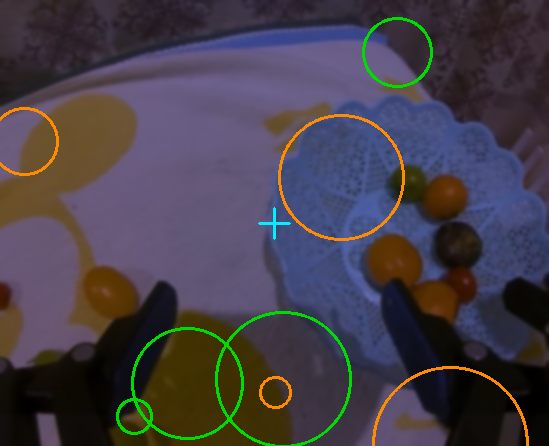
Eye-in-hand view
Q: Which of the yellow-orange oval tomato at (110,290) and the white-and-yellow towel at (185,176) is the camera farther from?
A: The white-and-yellow towel
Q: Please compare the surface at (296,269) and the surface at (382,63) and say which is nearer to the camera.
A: The surface at (296,269)
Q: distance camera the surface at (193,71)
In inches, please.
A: 12.9 in
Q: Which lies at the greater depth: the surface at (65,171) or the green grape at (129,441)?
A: The surface at (65,171)
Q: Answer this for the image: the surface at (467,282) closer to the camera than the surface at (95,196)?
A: Yes
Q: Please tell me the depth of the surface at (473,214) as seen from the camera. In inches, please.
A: 9.6 in
